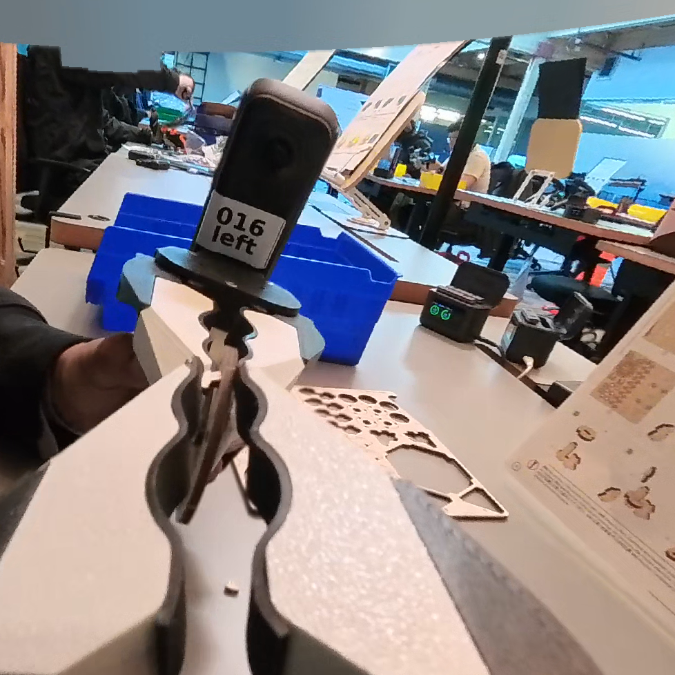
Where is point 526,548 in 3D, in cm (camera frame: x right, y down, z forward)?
(11.6, 13.8, 37.2)

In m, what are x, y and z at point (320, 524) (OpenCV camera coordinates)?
(-0.003, 0.029, 0.083)

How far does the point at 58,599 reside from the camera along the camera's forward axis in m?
0.062

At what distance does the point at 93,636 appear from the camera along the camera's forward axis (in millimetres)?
58

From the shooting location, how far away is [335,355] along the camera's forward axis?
0.588 meters

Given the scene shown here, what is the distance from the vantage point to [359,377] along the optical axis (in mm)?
578

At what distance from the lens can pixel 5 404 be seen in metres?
0.294

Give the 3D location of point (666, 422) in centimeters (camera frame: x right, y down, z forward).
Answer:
(19.3, 5.7, 38.3)

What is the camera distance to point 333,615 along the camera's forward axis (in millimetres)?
68

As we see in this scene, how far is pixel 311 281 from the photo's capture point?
1.780ft

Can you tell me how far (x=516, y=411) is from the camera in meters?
0.602

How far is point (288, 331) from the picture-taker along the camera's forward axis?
232 millimetres
